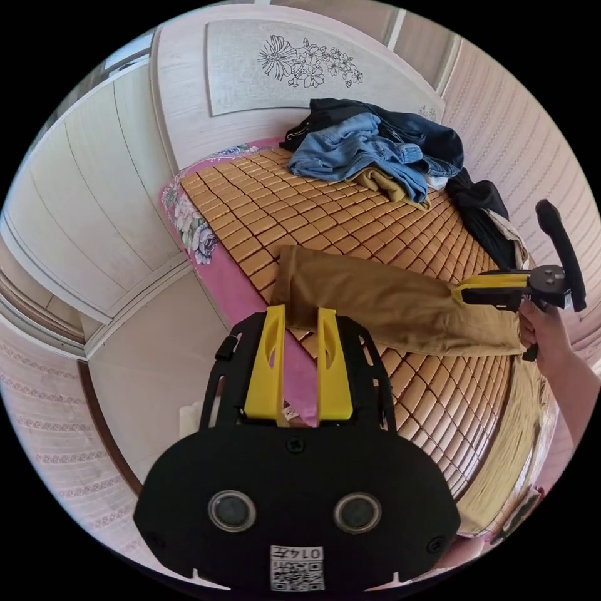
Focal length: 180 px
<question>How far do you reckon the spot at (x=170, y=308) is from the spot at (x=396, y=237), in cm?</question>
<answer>Roughly 94.3 cm.</answer>
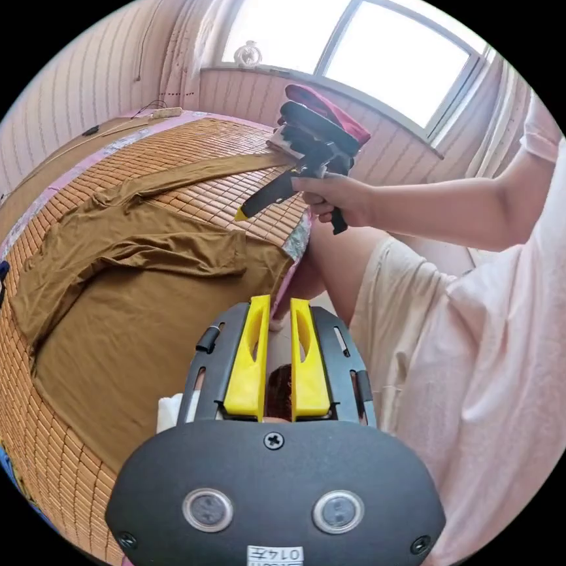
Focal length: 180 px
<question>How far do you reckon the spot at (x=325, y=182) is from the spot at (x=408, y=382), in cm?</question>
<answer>Roughly 27.0 cm.</answer>
